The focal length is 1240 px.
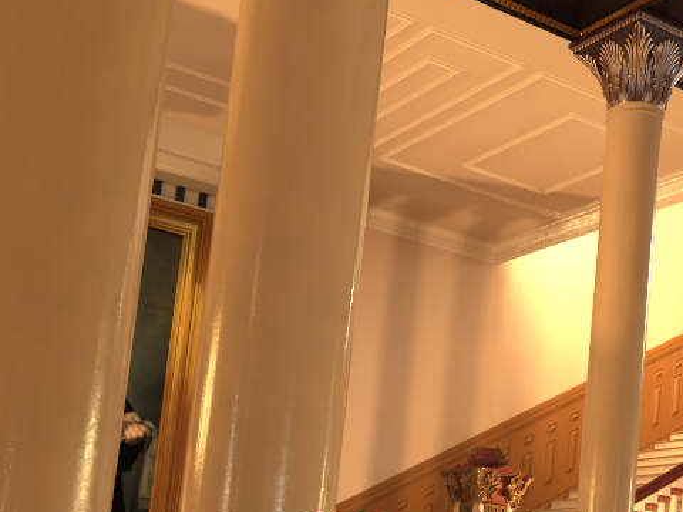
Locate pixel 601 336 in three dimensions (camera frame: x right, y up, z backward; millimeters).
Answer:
(1614, -493, -7648)

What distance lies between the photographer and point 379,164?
39.2ft

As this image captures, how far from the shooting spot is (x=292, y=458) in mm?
2631

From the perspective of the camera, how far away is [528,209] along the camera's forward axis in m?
12.7

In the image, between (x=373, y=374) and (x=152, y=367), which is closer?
(x=152, y=367)

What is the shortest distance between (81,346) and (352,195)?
135 centimetres

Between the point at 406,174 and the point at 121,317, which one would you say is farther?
the point at 406,174

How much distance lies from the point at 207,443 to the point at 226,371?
6.3 inches

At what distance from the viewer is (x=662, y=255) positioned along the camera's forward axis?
1520 centimetres

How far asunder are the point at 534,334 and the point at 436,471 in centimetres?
209

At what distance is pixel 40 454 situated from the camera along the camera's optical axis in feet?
5.00

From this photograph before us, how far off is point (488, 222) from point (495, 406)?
1.99 metres

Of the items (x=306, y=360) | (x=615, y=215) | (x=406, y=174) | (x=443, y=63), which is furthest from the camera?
(x=406, y=174)

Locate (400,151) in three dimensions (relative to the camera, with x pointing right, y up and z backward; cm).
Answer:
(53, 93, -1160)

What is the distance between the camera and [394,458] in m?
12.6

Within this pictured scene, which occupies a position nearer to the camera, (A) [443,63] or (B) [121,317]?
(B) [121,317]

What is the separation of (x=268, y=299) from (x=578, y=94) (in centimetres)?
781

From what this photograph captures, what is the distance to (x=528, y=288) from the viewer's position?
14.0 metres

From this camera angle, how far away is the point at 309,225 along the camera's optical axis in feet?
9.12

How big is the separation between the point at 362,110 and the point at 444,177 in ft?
30.1

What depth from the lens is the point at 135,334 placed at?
11212 mm

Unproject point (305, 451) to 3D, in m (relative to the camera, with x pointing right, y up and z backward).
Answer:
(-0.07, -0.42, -2.65)

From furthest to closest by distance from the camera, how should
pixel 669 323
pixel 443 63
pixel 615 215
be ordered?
1. pixel 669 323
2. pixel 443 63
3. pixel 615 215
